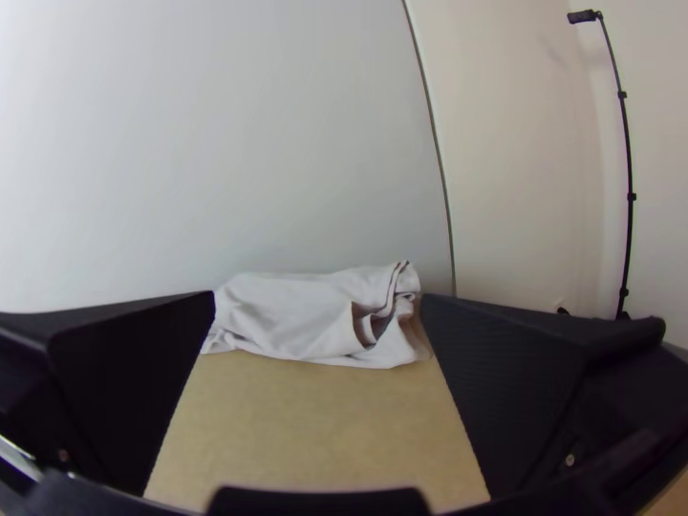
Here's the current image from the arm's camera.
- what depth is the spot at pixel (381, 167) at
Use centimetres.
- 65cm
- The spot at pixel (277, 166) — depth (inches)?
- 22in
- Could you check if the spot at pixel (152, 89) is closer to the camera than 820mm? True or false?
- true
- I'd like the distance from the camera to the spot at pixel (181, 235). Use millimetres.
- 528mm
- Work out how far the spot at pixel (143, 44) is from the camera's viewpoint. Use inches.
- 16in
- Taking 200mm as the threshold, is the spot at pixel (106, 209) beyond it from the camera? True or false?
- true
